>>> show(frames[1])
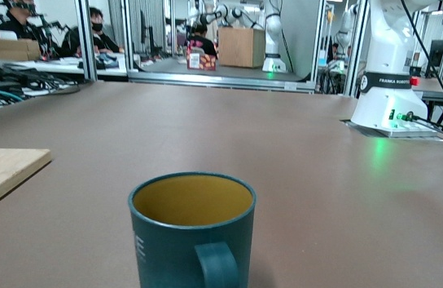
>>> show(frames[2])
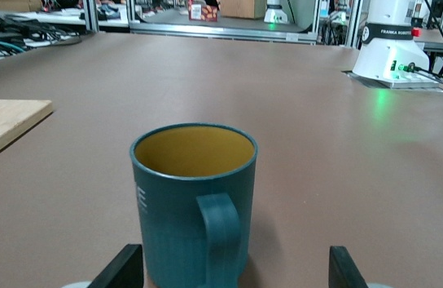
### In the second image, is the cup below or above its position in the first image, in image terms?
above

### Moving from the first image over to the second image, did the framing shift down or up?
down

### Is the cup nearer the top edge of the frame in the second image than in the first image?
yes

